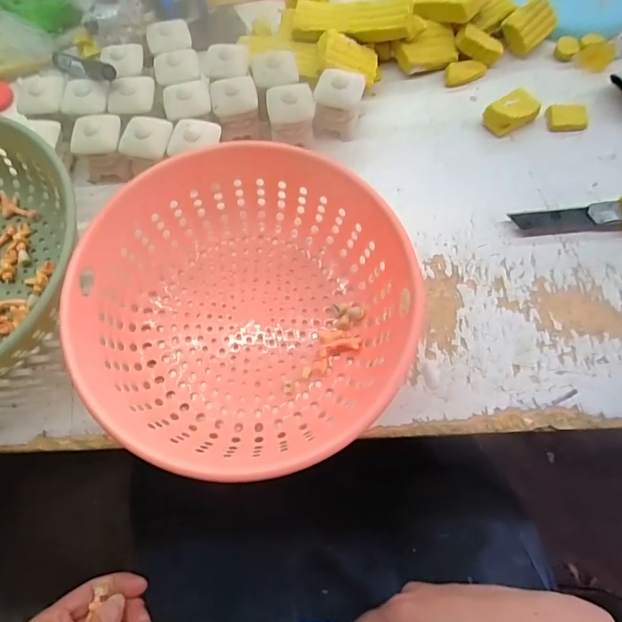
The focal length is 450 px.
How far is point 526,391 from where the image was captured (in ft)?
1.147

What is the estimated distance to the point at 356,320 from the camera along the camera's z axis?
1.176 feet

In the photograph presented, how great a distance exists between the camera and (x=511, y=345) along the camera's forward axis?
1.184 feet

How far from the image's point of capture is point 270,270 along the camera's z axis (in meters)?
0.378

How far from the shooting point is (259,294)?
37.0cm

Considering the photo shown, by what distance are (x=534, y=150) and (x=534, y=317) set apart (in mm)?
170

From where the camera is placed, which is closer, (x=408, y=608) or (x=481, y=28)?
(x=408, y=608)

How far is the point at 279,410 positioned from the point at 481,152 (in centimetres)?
29.8

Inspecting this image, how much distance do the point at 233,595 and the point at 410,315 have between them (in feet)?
1.235

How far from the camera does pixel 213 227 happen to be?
1.261 ft

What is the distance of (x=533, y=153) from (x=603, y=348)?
7.46 inches

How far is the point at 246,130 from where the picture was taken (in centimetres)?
41.9

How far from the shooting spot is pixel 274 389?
0.345 meters

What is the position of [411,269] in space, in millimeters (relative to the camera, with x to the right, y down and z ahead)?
(66, -28, 305)

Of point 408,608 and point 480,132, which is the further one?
point 480,132

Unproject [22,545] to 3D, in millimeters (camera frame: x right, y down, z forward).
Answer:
(-663, 536, 1032)

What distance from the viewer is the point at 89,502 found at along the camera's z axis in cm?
105.4

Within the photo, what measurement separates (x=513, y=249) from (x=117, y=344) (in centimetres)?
32.8

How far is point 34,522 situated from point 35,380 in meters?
0.923

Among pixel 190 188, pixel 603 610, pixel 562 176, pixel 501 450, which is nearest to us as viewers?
pixel 603 610

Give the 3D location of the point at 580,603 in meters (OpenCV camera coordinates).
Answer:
(0.160, 0.174, 0.289)

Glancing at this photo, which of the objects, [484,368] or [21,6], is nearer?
[484,368]

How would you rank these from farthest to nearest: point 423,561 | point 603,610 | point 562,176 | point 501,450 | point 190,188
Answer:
point 501,450
point 423,561
point 562,176
point 190,188
point 603,610
